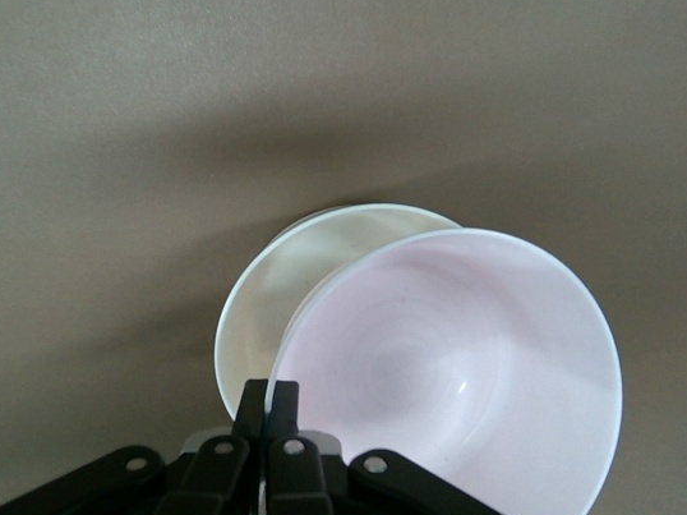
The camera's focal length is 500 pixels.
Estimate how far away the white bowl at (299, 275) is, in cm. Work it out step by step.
Actual size ≈ 10.2 cm
Edges: (214, 359), (400, 206)
Apparent size = √((400 - 214)² + (359 - 206)²) = 241 px
Depth = focal length × actual size / apparent size = 500 × 10.2 / 241 = 21.2 cm
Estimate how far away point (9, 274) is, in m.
0.21
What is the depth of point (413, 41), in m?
0.20
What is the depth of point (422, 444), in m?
0.20
